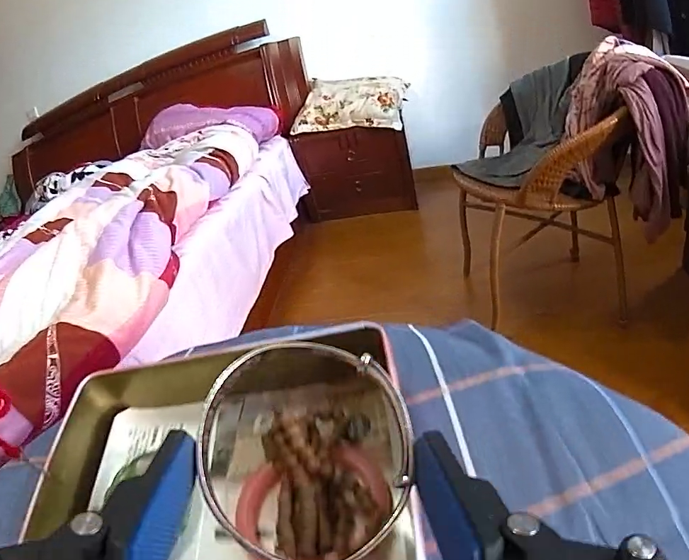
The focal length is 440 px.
Operator: Taking depth into account, what's the distance between the spot at [175, 204] and the spot at [95, 80]? (Unit: m) Reply in plain English.
Robot: Around 1.86 m, point to point.
Operator: Distance of the spot at [602, 348] relative to the spot at [651, 268]? (Unit: m) Reply in plain English.
Robot: Just about 0.50 m.
Operator: Which one's further back, the spot at [64, 9] or the spot at [141, 174]? Reply in plain English.
Robot: Looks like the spot at [64, 9].
